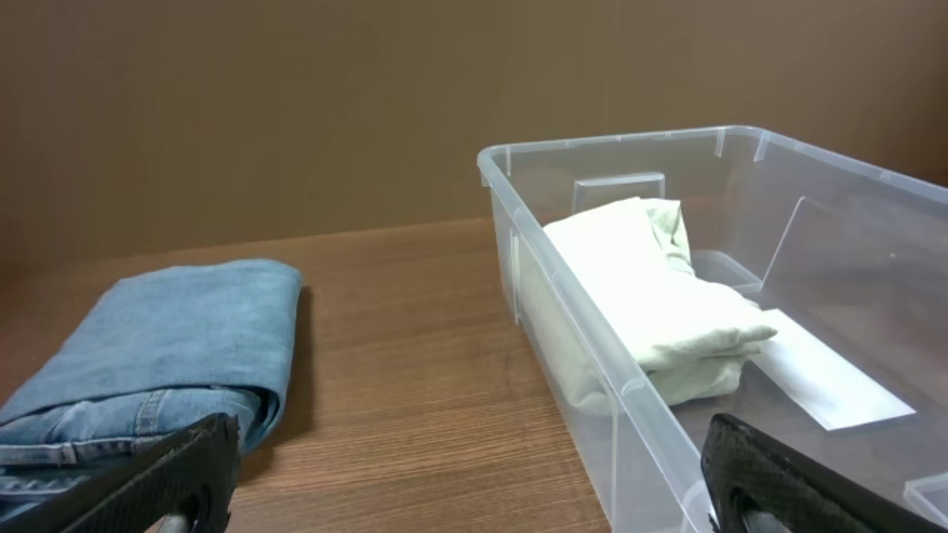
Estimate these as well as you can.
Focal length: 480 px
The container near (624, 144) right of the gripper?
Yes.
